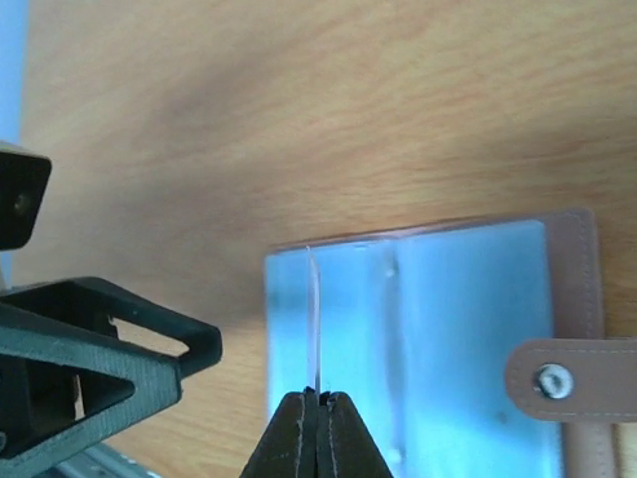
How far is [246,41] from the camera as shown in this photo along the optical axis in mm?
295

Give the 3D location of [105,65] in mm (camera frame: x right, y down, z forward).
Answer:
(-186, -151, 438)

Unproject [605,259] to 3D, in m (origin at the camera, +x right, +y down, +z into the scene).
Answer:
(0.088, 0.006, 0.156)

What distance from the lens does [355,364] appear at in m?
0.21

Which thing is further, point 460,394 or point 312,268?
point 312,268

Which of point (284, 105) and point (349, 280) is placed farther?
point (284, 105)

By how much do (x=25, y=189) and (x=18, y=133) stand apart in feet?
1.84

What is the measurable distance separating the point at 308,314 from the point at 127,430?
21.3 cm

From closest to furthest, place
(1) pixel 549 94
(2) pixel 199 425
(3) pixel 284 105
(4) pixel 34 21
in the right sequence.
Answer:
(1) pixel 549 94
(3) pixel 284 105
(2) pixel 199 425
(4) pixel 34 21

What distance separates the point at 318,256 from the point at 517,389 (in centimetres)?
10.6

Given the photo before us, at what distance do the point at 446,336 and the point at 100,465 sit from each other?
14.08 inches

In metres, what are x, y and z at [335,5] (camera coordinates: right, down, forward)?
(0.008, -0.113, 0.246)

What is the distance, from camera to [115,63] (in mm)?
423

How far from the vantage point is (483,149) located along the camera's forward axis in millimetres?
187

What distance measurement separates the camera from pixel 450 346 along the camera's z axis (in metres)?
0.18

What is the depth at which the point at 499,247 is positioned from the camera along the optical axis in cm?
17.4

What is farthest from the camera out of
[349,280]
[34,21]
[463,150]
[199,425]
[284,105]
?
[34,21]

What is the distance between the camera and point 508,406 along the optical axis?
0.537 ft

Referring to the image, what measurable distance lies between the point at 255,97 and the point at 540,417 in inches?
8.41

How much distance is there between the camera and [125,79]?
15.98 inches

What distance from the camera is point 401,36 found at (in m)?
0.22

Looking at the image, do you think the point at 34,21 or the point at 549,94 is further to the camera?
the point at 34,21

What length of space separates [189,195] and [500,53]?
0.21 metres
